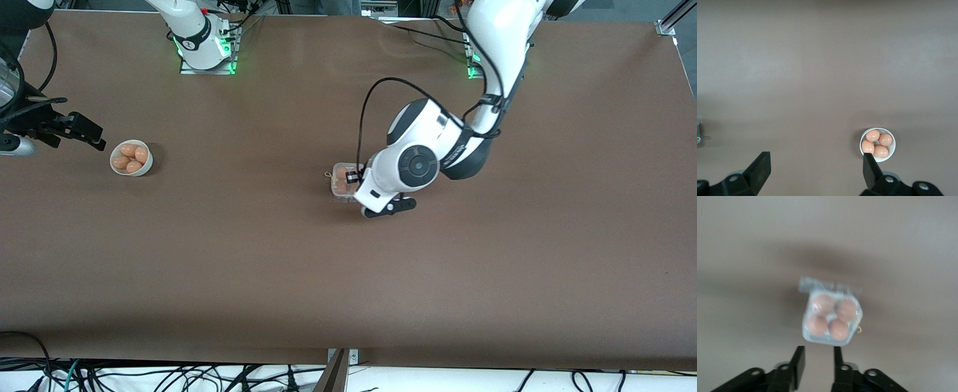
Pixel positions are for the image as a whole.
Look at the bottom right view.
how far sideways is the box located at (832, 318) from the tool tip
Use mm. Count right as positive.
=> +17
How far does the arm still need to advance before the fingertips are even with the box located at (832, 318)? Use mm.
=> 159
